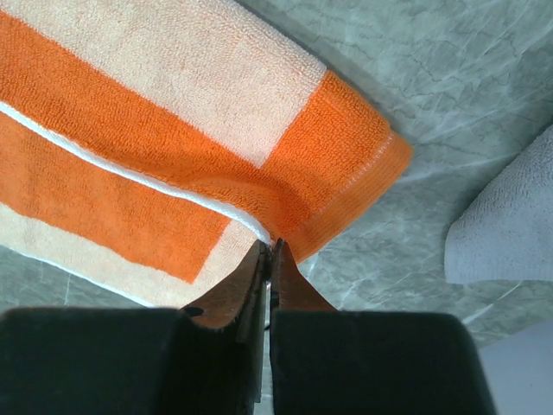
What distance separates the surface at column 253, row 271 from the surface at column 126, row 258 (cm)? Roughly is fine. 18 centimeters
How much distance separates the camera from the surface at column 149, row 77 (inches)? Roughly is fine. 6 inches
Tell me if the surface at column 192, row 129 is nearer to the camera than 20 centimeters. Yes
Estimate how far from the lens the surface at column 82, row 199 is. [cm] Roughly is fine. 22 centimeters
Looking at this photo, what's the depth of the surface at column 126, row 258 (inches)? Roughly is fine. 10 inches
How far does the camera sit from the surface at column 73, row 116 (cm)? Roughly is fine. 17 centimeters
